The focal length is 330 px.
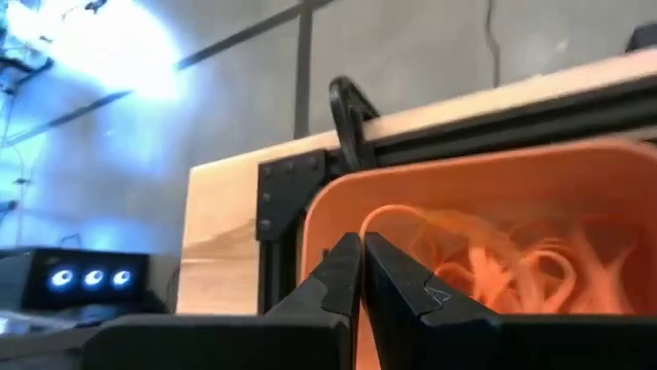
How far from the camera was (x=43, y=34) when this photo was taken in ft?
10.161

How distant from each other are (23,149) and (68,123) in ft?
2.759

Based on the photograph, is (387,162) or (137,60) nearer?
(387,162)

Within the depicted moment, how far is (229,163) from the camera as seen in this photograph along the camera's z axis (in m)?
0.315

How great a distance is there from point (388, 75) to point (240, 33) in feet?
3.211

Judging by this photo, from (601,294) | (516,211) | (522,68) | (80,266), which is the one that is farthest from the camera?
(80,266)

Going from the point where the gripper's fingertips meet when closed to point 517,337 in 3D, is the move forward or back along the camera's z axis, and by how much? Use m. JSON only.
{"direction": "back", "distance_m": 0.075}

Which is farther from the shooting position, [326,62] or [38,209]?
[38,209]

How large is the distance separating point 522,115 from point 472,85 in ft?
3.198

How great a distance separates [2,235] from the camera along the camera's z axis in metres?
2.816

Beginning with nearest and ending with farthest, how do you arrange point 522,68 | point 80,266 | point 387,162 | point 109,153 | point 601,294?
point 601,294
point 387,162
point 522,68
point 80,266
point 109,153

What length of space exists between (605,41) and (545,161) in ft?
3.458

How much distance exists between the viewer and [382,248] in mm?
92

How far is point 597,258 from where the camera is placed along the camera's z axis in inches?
5.78

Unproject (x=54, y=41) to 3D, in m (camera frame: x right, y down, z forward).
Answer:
(-2.568, -1.364, 3.057)

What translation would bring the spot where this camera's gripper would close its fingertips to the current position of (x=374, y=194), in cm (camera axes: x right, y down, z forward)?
(1.3, -1.6, 6.9)

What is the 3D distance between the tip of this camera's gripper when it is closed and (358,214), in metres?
0.074

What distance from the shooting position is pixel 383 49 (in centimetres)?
126.1

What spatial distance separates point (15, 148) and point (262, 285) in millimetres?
4178

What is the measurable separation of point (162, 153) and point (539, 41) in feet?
6.093

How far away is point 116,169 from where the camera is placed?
7.018 feet

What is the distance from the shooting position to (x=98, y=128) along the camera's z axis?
2.406 m

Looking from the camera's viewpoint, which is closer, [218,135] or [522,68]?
[522,68]

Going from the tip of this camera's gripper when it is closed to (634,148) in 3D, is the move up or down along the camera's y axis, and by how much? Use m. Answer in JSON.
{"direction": "up", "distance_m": 0.034}

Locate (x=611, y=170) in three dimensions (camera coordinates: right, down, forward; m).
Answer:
(0.116, -0.008, 0.136)

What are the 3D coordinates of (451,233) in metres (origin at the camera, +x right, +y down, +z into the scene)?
(0.063, 0.024, 0.174)

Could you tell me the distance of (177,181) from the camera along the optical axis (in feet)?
5.800
